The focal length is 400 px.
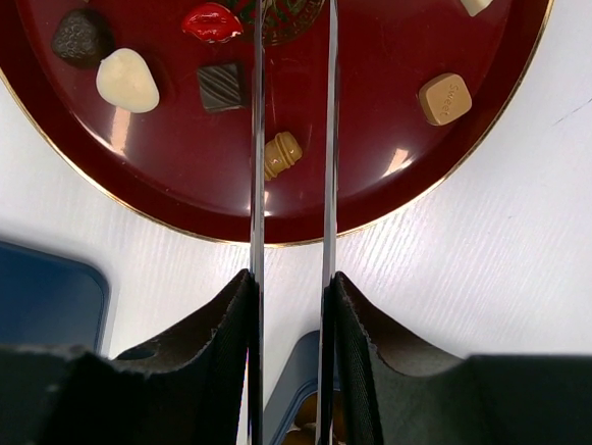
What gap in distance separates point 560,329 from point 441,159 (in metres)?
0.175

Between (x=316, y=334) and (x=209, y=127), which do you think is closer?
(x=209, y=127)

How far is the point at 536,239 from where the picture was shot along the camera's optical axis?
274 millimetres

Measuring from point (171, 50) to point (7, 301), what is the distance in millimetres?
211

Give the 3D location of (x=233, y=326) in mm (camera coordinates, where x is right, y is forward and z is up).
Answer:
(-15, 98, -26)

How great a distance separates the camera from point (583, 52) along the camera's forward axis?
235mm

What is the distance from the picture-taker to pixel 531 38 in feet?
0.695

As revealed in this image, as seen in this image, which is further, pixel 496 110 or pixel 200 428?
pixel 496 110

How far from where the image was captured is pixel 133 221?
26.7cm

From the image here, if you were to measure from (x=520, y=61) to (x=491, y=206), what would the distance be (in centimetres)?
9.2

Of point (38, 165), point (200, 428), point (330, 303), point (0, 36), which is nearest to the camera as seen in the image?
point (200, 428)

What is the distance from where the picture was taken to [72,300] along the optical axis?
0.926 feet

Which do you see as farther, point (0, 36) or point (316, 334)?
point (316, 334)

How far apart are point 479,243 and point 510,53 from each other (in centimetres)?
12.1

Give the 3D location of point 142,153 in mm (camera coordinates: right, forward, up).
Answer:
(-96, 249, 43)

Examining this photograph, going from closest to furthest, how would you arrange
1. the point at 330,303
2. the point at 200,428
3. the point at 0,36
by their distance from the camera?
the point at 200,428
the point at 330,303
the point at 0,36

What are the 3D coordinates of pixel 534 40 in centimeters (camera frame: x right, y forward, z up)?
(12.6, 21.0, 9.6)

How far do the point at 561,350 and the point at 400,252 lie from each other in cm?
15.8

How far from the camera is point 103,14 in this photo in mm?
223

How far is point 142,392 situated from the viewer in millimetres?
45

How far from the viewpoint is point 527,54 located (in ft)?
0.697

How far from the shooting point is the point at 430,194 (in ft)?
0.861

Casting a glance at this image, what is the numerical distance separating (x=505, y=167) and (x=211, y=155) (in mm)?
189
